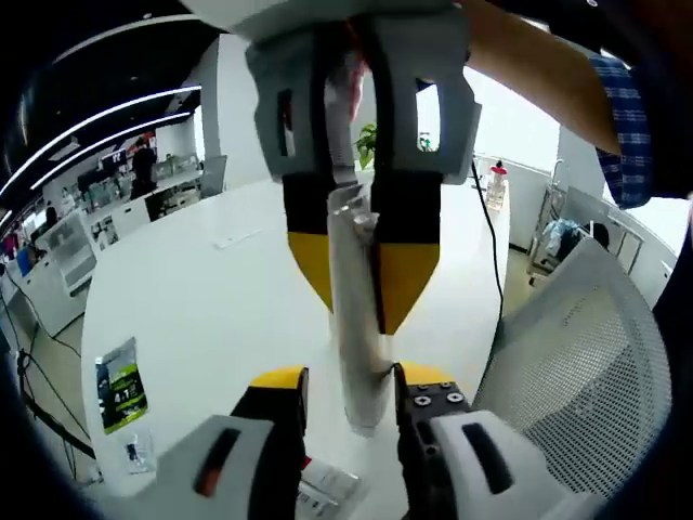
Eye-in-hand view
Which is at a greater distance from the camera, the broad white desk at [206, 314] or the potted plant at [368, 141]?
potted plant

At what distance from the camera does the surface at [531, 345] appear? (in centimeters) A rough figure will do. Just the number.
20

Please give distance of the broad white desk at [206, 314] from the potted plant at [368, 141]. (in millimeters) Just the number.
1038

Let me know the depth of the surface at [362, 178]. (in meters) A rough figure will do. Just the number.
1.10

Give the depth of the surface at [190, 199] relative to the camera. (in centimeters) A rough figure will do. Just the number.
236

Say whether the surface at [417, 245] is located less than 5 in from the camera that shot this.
yes

